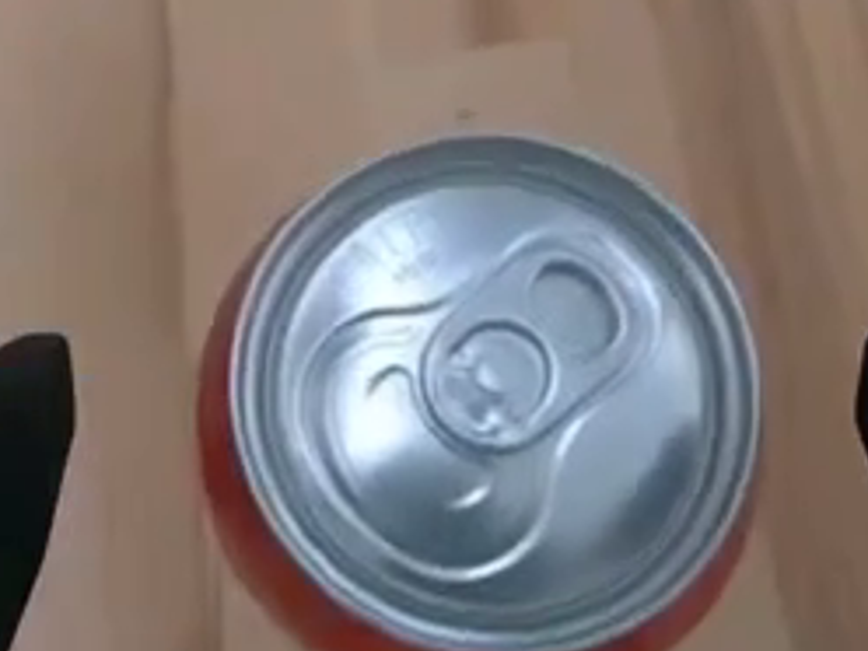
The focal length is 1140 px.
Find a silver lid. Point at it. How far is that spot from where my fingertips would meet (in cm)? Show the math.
Where the fingertips would meet: at (484, 375), depth ≈ 10.9 cm
Silver lid: at (495, 344), depth ≈ 11.7 cm
Ahead = object depth - fingertip depth = 11.7 - 10.9 = 0.8 cm
Right of the fingertips ≈ 0.2 cm
Down from the fingertips ≈ -0.2 cm
Total distance = √(ahead² + right² + down²) = √(0.8² + 0.2² + (-0.2)²) = 0.8 cm
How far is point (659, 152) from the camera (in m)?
0.258
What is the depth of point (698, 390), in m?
0.116
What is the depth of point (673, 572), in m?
0.109
